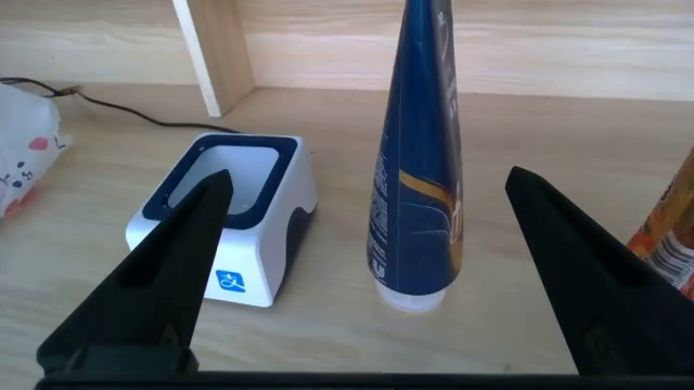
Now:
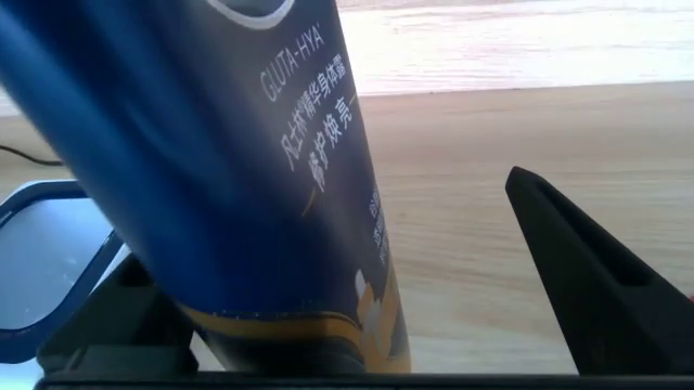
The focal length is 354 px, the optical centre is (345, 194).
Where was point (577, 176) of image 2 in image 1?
[583, 166]
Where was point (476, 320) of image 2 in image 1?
[498, 250]
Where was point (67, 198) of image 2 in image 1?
[232, 146]
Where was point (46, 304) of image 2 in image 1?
[244, 204]
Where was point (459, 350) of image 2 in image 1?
[485, 265]
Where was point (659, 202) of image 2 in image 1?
[641, 188]
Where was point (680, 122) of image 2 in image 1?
[673, 133]
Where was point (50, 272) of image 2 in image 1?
[237, 188]
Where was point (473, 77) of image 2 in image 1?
[510, 83]
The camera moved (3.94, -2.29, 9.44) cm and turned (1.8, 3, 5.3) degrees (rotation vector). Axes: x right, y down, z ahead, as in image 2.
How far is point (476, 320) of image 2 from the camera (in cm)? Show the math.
Match in image 1: (498, 250)
Lens distortion: small
With the camera's turn undone = (498, 250) rotated by (-1.8, -3, -5.3) degrees = (482, 247)
Parallax in y = 247 - 320 = -73 px
Pixels from centre = 247 - 194 = 53 px
Depth = (focal length * move down - pixels from centre * move ahead) / parallax = (354 * (-2.29) - 53 * 9.44) / (-73) = (-810.66 - 500.32) / (-73) = -1310.98 / (-73) = 18.0 cm
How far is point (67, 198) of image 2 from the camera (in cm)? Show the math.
Match in image 1: (232, 146)
Lens distortion: small
With the camera's turn undone = (232, 146) rotated by (-1.8, -3, -5.3) degrees = (208, 168)
Parallax in x = 208 - 67 = 141 px
Pixels from centre = 208 - 345 = -137 px
Depth = (focal length * move right - pixels from centre * move ahead) / parallax = (354 * 3.94 - (-137) * 9.44) / 141 = (1394.76 - (-1293.28)) / 141 = 2688.04 / 141 = 19.1 cm
